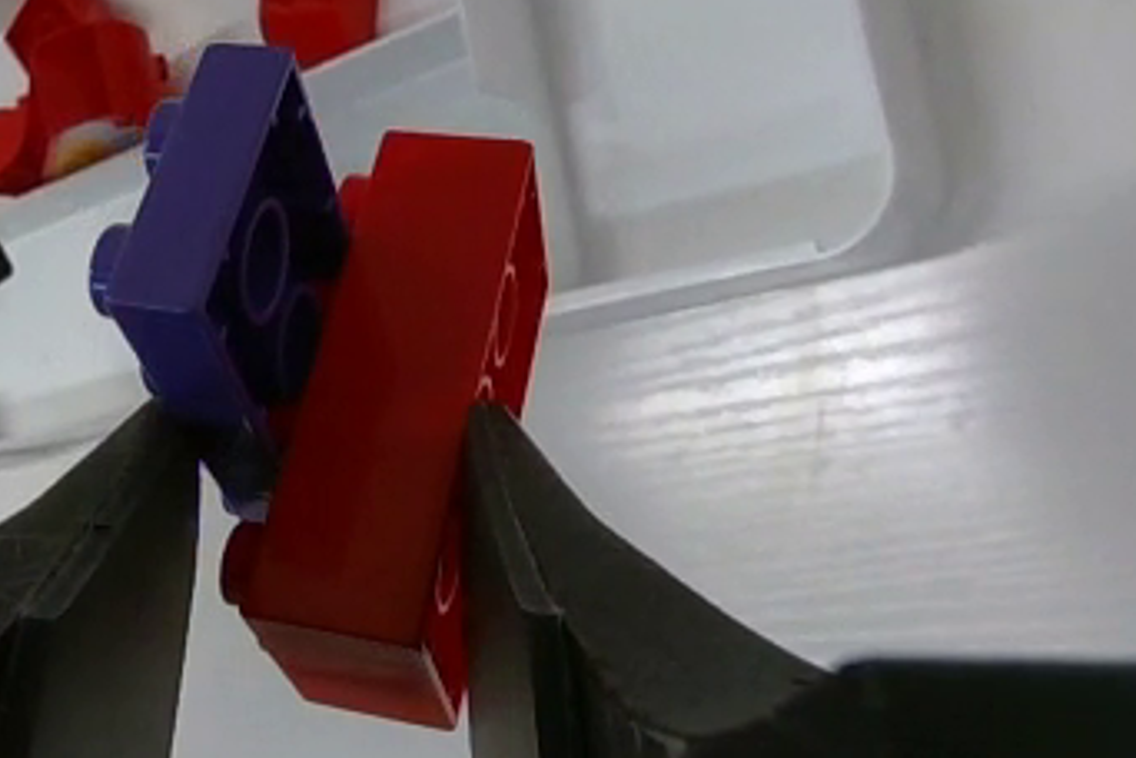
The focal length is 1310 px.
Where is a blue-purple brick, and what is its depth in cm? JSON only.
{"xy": [234, 257], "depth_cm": 12.1}
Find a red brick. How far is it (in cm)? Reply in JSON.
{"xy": [400, 423], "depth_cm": 13.9}
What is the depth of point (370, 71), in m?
0.370
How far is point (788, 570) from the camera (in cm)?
31.0
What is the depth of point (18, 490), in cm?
48.8
